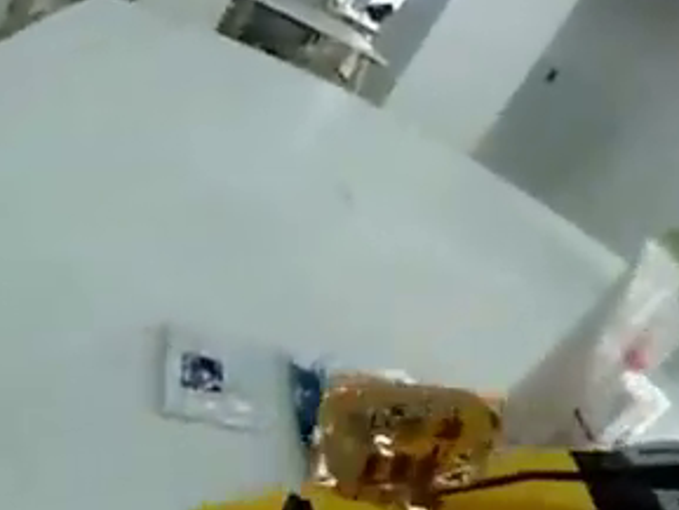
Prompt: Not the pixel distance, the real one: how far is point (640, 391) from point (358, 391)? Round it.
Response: 0.2 m.

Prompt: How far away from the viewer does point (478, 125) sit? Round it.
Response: 2.9 m.

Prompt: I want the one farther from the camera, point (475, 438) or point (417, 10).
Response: Point (417, 10).

